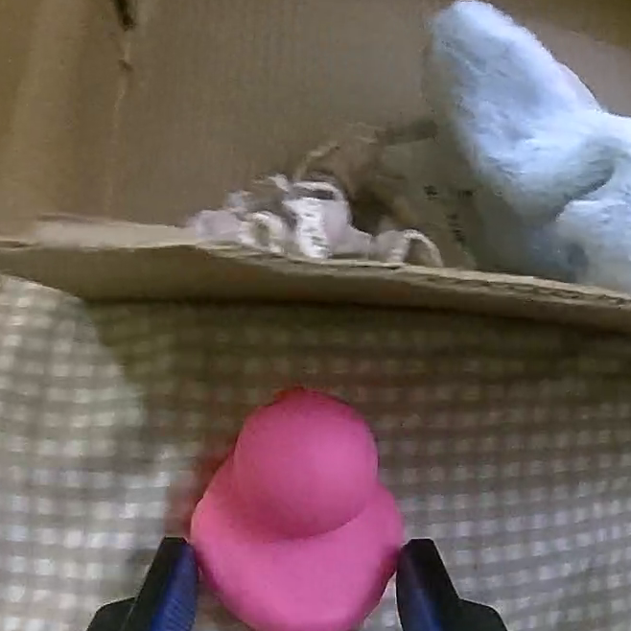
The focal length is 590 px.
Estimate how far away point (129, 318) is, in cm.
14.8
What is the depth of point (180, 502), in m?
0.133
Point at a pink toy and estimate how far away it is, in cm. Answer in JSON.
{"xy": [294, 526], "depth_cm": 10.6}
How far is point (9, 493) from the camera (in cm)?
12.9
